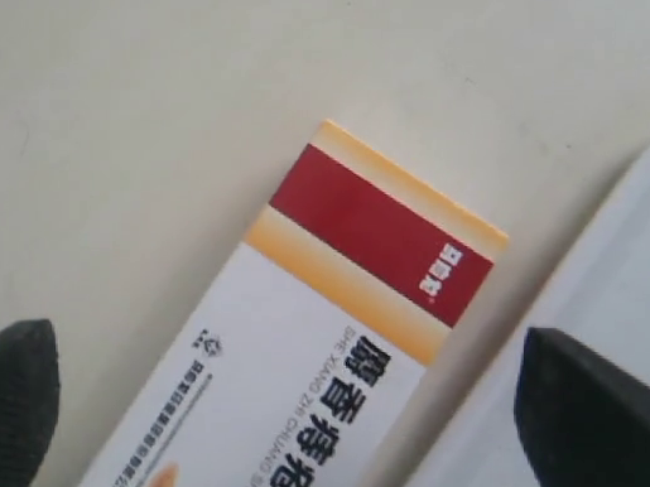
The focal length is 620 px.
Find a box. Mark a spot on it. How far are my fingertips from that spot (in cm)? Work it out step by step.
Where the fingertips would meet: pixel (297, 368), depth ≈ 12.0 cm
Box: pixel (259, 420), depth ≈ 16.0 cm
Forward = object depth − fingertip depth = 16.0 − 12.0 = 4.0 cm
Right of the fingertips ≈ -0.9 cm
Down from the fingertips ≈ 2.4 cm
Total distance = √(forward² + right² + down²) = √(4.0² + (-0.9)² + 2.4²) = 4.8 cm
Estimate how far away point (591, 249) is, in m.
0.181
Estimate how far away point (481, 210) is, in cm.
19.2
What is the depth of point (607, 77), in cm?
19.4
